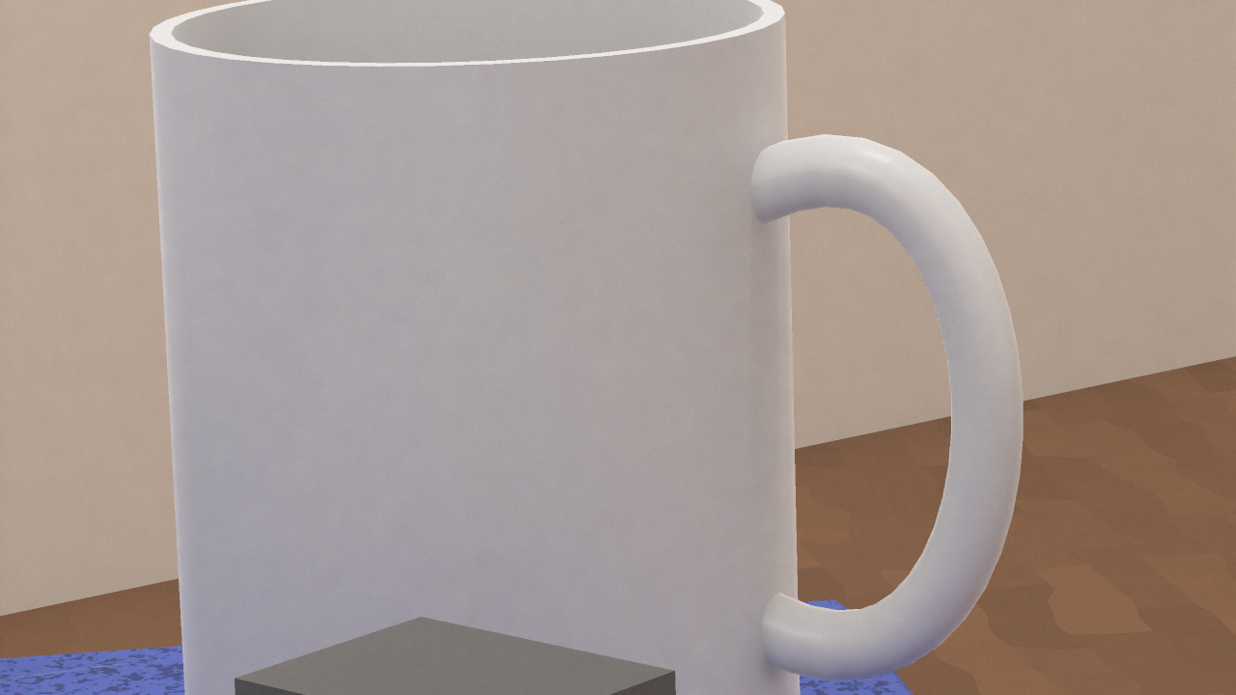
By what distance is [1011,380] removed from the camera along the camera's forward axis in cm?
56.6

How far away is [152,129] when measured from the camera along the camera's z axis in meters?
3.274

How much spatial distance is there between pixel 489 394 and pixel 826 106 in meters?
3.144

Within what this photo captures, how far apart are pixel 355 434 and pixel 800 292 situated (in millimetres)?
3147

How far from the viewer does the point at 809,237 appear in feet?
12.127

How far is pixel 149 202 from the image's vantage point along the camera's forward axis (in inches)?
129.21

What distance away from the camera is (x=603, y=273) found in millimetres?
556

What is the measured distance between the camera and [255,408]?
56.7 centimetres

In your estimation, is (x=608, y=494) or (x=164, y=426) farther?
(x=164, y=426)

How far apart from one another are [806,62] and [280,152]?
10.248ft

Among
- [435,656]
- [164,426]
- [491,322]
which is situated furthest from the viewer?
[164,426]

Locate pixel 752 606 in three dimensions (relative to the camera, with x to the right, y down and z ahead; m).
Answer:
(0.019, 0.036, 0.583)

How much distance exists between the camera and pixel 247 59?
1.829 ft

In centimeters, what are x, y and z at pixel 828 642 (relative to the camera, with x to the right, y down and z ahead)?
(2.9, 4.1, 58.2)

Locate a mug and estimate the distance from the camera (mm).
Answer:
(530, 337), 555 mm

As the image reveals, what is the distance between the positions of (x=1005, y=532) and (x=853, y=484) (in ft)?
9.916

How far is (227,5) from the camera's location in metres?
0.614
